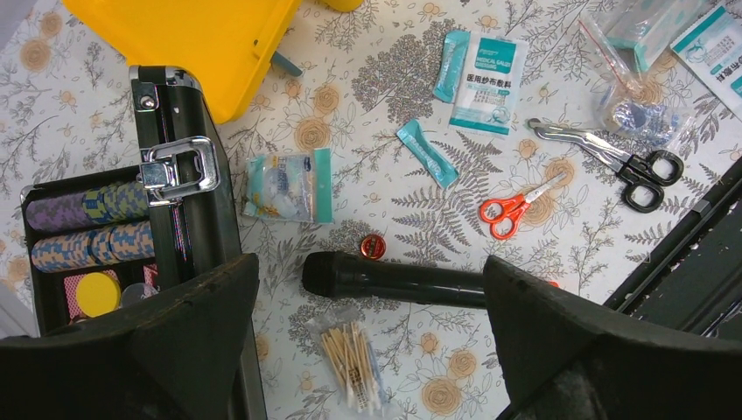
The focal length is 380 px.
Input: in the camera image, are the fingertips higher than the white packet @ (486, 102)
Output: No.
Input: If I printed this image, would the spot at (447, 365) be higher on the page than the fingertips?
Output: No.
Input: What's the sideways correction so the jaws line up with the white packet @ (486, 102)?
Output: Right 11.6 cm.
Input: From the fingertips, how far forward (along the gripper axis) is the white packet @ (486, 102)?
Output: 24.6 cm.
